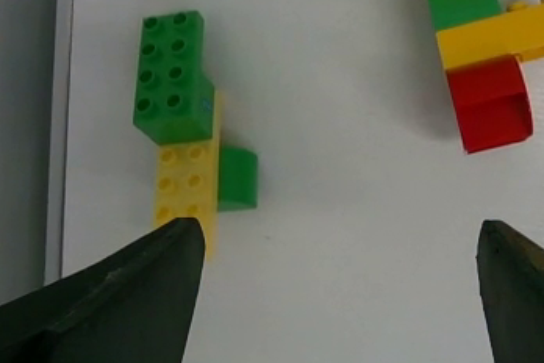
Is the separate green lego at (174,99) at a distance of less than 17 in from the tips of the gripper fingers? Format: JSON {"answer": true}
